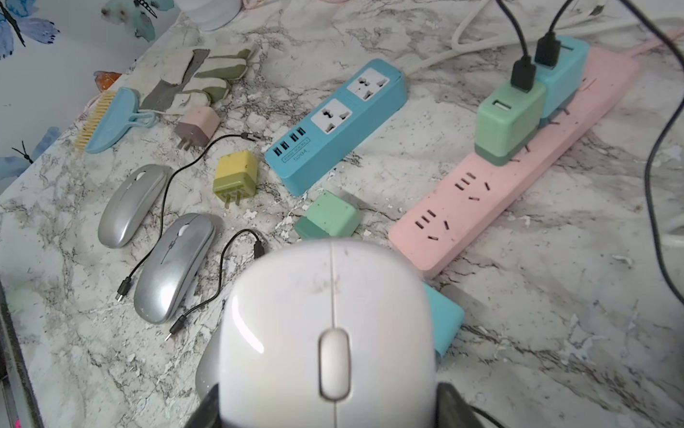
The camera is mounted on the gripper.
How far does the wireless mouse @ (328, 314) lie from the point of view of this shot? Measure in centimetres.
7.3 cm.

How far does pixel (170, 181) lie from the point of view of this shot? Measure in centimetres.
37.3 cm.

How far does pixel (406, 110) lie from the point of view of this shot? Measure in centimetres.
34.5 cm.

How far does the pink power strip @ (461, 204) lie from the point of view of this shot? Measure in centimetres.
24.9 cm.

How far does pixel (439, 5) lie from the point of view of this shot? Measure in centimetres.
40.8 cm.

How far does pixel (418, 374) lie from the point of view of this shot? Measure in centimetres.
7.3 cm.

